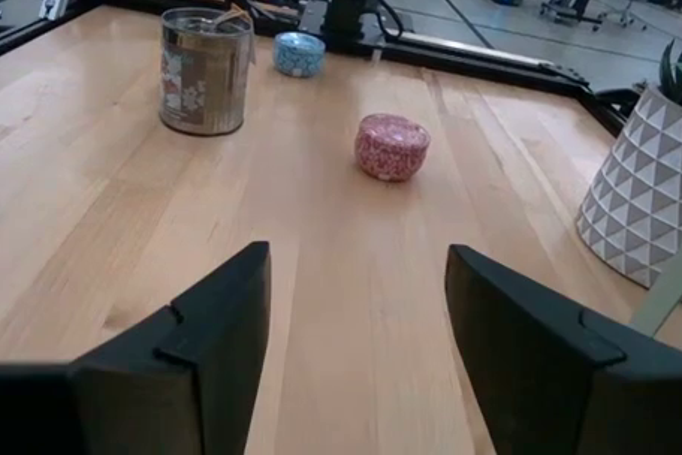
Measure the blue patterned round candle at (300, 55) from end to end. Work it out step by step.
Real size: about 5.7 cm
Edge pixels: (274, 52), (322, 58)
Size in the image = sqrt((322 - 274)^2 + (58 - 52)^2) = 48 px
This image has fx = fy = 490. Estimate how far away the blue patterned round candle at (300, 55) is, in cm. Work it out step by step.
Depth = focal length * real size / size in the image = 490 * 5.7 / 48 = 58.2 cm
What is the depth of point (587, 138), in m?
0.600
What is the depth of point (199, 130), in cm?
42.5
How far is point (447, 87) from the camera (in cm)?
66.5
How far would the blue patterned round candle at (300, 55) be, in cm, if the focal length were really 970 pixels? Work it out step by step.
Depth = focal length * real size / size in the image = 970 * 5.7 / 48 = 115.2 cm
